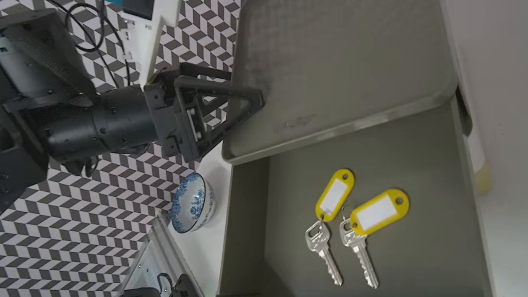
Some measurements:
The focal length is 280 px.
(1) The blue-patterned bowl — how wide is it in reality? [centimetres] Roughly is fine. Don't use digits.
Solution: twelve centimetres
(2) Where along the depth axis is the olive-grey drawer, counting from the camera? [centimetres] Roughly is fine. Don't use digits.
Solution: nineteen centimetres
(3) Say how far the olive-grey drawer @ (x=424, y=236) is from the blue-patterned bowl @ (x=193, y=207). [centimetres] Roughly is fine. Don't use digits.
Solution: forty-eight centimetres
